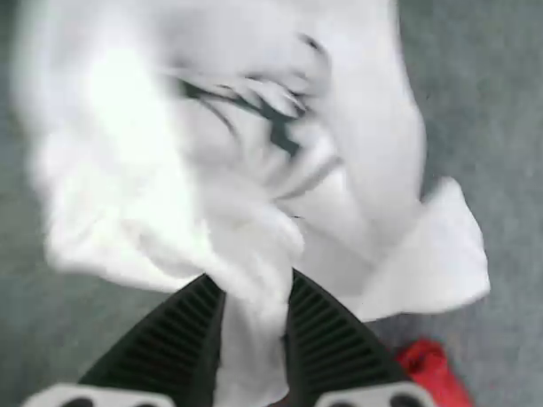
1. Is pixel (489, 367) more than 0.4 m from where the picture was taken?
nope
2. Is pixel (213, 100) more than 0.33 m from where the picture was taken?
nope
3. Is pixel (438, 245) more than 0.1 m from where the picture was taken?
yep
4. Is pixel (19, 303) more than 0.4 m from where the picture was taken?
nope
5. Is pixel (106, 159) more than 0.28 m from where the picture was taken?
nope
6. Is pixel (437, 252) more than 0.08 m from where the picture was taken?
yep
